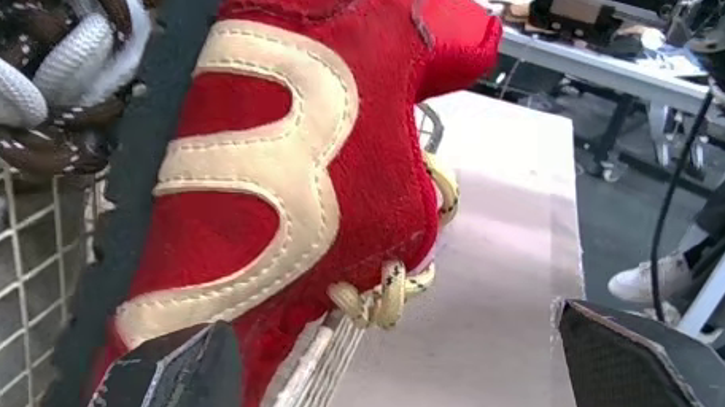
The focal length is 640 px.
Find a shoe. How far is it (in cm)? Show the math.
Position in the image: (296, 207)
Edges: (176, 129), (425, 257)
Span in pixels = sqrt((425 - 176)**2 + (257 - 129)**2) = 280 px
Real span ~ 5.8 cm
Depth = focal length * real span / span in pixels = 640 * 5.8 / 280 = 13.3 cm
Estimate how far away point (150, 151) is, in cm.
13.1
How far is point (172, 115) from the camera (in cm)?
13.0
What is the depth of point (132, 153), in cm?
13.1
